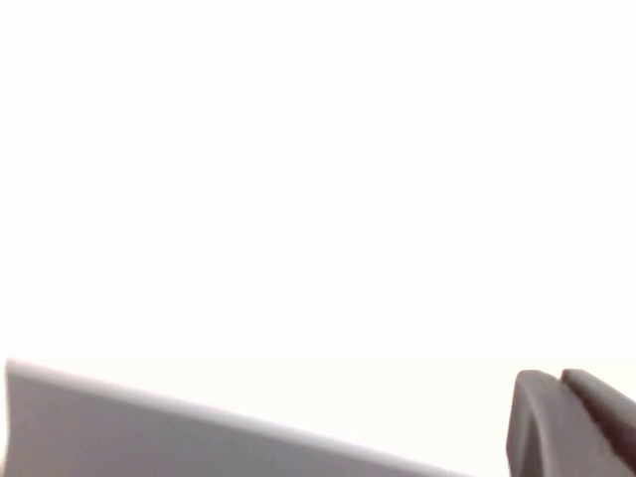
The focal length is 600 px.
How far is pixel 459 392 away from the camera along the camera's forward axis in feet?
1.907

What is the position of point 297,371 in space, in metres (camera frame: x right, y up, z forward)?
(-0.018, -0.117, 0.590)

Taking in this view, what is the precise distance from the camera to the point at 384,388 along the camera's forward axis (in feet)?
1.932

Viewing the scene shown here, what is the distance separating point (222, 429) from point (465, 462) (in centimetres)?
24.4

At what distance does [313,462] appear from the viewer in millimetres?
553

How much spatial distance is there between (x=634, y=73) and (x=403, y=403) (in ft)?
1.159

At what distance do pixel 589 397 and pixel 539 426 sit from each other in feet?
0.037

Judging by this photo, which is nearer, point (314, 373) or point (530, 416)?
point (530, 416)

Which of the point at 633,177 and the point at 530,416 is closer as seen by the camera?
the point at 530,416

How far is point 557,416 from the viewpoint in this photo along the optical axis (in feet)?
0.312

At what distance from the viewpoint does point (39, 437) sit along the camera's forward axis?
477 millimetres

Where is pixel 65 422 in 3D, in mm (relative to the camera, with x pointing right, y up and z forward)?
(-208, -142, 504)

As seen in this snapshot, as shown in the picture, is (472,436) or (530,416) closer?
(530,416)

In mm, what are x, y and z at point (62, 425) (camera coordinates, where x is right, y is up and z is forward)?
(-208, -143, 498)

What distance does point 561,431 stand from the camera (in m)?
0.091

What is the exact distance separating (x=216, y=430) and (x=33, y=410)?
0.509 ft

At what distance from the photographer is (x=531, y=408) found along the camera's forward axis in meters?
0.104

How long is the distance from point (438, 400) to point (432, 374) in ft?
0.096

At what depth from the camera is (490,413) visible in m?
0.584

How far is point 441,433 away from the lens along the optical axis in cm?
59.8

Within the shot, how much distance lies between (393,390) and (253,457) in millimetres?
148
